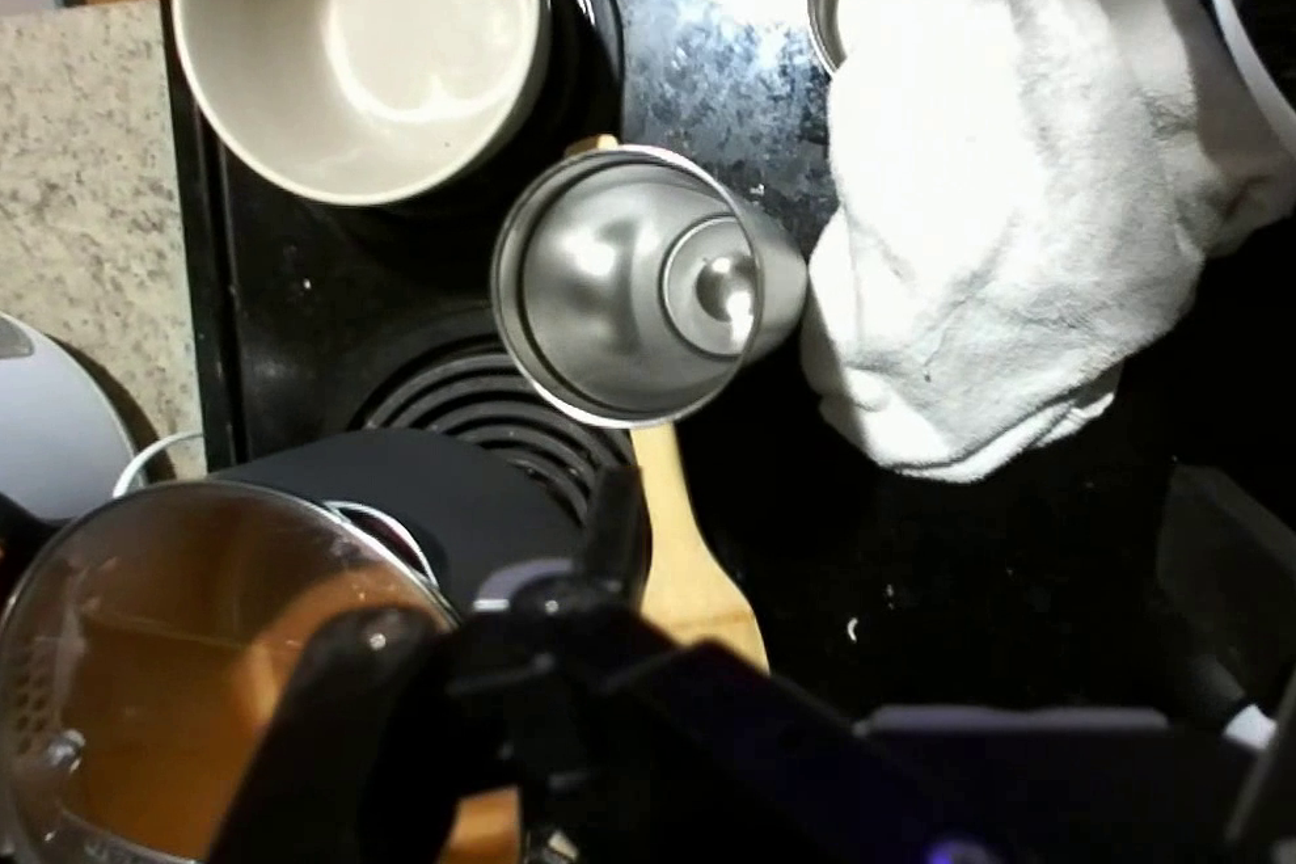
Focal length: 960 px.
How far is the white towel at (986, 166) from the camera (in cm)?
38.4
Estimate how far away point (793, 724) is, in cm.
8.7
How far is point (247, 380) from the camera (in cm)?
49.0
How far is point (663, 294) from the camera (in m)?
0.451
